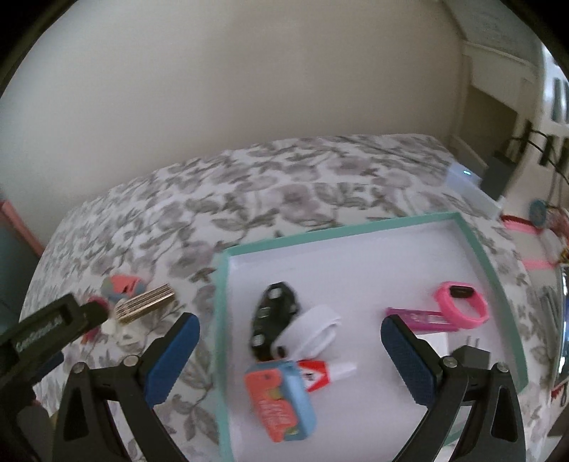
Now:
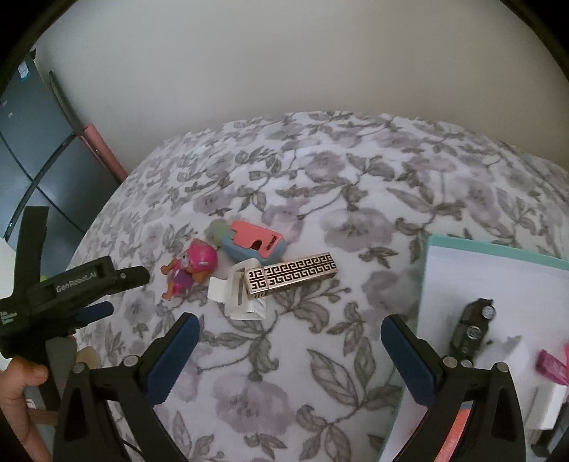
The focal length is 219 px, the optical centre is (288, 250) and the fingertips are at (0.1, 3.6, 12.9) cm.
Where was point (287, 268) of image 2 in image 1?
[139, 300]
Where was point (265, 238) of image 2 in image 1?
[130, 283]
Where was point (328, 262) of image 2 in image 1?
[166, 289]
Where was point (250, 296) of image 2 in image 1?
[120, 324]
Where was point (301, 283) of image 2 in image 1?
[153, 308]
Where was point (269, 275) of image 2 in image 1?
[128, 306]
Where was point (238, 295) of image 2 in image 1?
[116, 325]
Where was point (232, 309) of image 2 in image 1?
[117, 337]
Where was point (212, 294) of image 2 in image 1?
[105, 330]
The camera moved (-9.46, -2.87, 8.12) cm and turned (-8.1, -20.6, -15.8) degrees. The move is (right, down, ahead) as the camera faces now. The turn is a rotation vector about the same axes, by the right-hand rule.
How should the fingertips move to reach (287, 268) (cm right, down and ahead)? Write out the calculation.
Same point in image 1: (139, 300)
Lens distortion: too large to triangulate
Depth ≈ 18.0 cm
Right of the camera = (x - centre x) · depth / focal length = (287 - 288) · 18.0 / 219 = -0.1 cm
Down from the camera = (y - centre y) · depth / focal length = (268 - 250) · 18.0 / 219 = 1.5 cm
Offset = (right, down, depth) - fingertips = (-0.1, 1.5, 18.0) - (0.1, 3.6, 12.9) = (-0.2, -2.1, 5.1) cm
If I closed now, would that point be between the fingertips? no
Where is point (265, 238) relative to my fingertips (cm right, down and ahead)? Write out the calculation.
Same point in image 1: (130, 283)
Lens distortion: too large to triangulate
Depth ≈ 21.8 cm
Right of the camera = (x - centre x) · depth / focal length = (265 - 288) · 21.8 / 219 = -2.3 cm
Down from the camera = (y - centre y) · depth / focal length = (238 - 250) · 21.8 / 219 = -1.2 cm
Offset = (right, down, depth) - fingertips = (-2.3, -1.2, 21.8) - (0.1, 3.6, 12.9) = (-2.4, -4.8, 8.9) cm
If I closed now, would that point be between the fingertips? no
